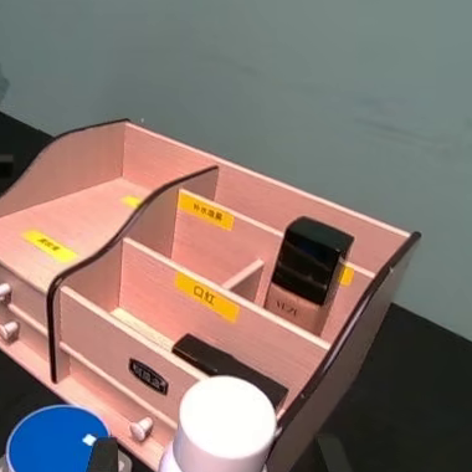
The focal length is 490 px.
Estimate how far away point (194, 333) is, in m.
0.333
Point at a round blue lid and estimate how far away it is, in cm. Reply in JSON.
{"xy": [50, 445], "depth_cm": 25.7}
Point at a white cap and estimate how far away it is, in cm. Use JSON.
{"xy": [226, 415], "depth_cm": 17.5}
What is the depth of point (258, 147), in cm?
55.9
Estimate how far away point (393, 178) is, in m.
0.478
